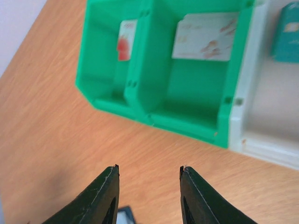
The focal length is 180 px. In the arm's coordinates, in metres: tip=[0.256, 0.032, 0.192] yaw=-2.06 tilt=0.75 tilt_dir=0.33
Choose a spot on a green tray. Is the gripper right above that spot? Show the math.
Green tray: pixel (154, 107)
Spot straight below the gripper: (218, 143)
Offset right in the image ≈ -0.091 m
Offset up in the image ≈ 0.044 m
Image right, in the arm's axes = (cos(yaw), sin(yaw)) = (cos(-2.06), sin(-2.06)) = (-0.470, -0.883)
Image up, in the arm's axes = (-sin(yaw), cos(yaw)) = (0.883, -0.470)
Move = offset right × image right + offset up × image up = -0.091 × (-0.470, -0.883) + 0.044 × (0.883, -0.470) = (0.082, 0.060) m
New position = tip + move = (0.256, 0.032) + (0.082, 0.060) = (0.338, 0.092) m
Length of the move = √(0.082² + 0.060²) = 0.102 m
Lined up (within 0.02 m)? 0.102 ≥ 0.02, so no
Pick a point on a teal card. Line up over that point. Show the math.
Teal card: pixel (285, 33)
Spot straight below the gripper: (218, 143)
Offset right in the image ≈ 0.067 m
Offset up in the image ≈ 0.119 m
Image right, in the arm's axes = (cos(yaw), sin(yaw)) = (cos(-2.06), sin(-2.06)) = (-0.470, -0.883)
Image up, in the arm's axes = (-sin(yaw), cos(yaw)) = (0.883, -0.470)
Move = offset right × image right + offset up × image up = 0.067 × (-0.470, -0.883) + 0.119 × (0.883, -0.470) = (0.074, -0.115) m
New position = tip + move = (0.256, 0.032) + (0.074, -0.115) = (0.330, -0.083) m
Length of the move = √(0.074² + (-0.115)²) = 0.137 m
Lined up before moving (within 0.02 m)? 0.137 ≥ 0.02, so no
